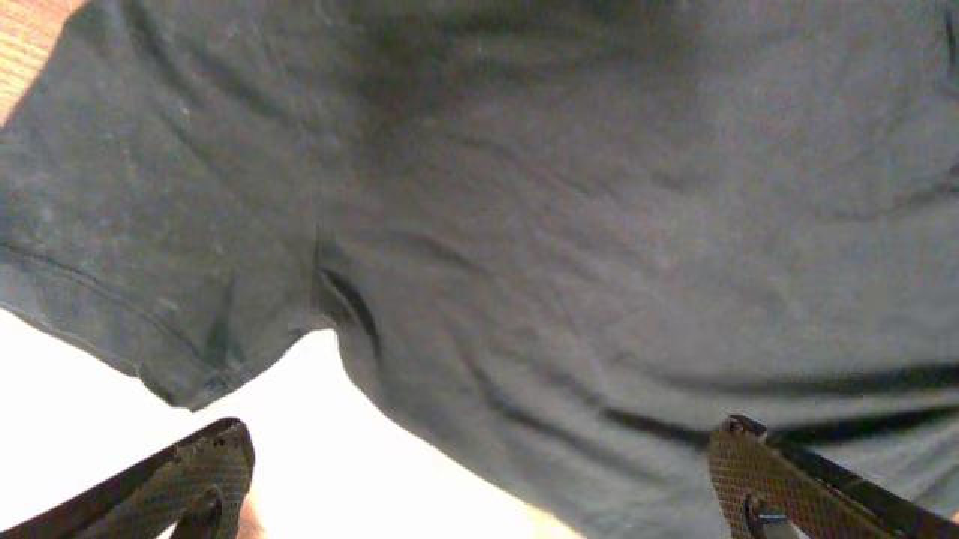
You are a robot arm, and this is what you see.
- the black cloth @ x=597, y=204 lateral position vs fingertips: right by 5.7 centimetres
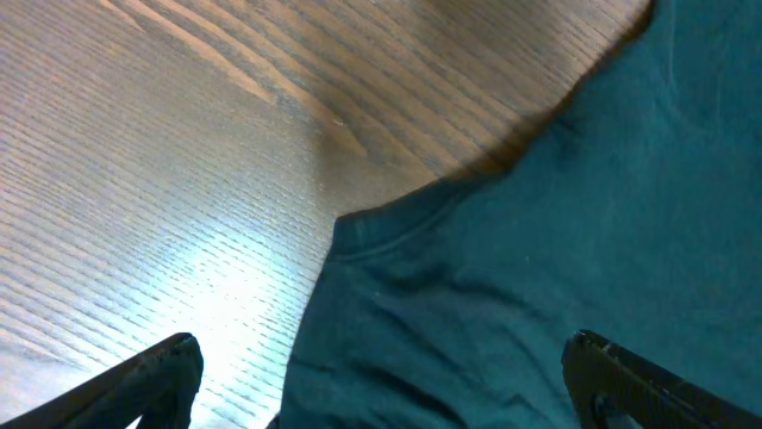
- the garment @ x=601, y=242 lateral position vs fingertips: right by 14.5 centimetres
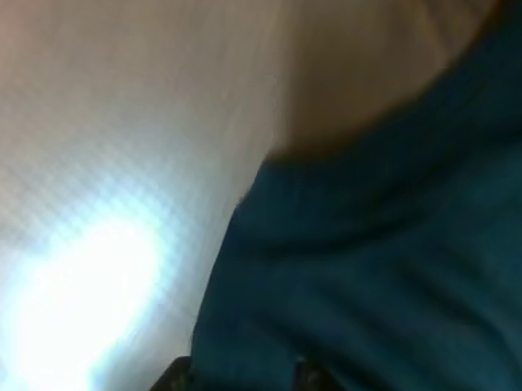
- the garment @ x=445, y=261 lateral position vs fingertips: right by 9.5 centimetres
